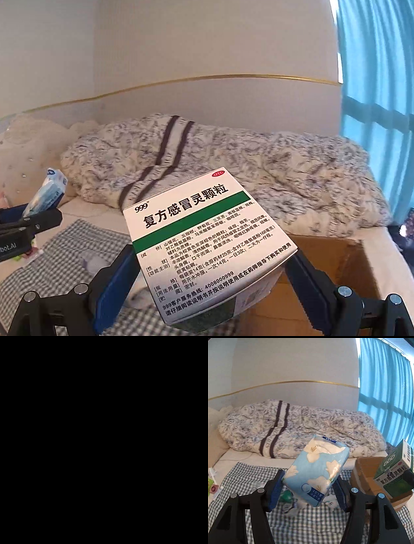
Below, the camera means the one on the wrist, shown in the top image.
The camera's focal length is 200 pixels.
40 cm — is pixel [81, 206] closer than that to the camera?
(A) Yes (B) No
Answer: B
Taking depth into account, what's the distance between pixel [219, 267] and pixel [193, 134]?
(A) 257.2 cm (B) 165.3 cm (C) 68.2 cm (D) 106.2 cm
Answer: D
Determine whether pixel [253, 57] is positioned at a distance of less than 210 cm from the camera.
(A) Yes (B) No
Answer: A
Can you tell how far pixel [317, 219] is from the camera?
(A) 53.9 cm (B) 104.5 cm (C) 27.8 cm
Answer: A
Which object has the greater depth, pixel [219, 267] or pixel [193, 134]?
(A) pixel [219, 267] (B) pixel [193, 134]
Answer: B
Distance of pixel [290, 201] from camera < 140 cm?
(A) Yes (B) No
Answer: A
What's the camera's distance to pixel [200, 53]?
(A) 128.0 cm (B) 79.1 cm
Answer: A
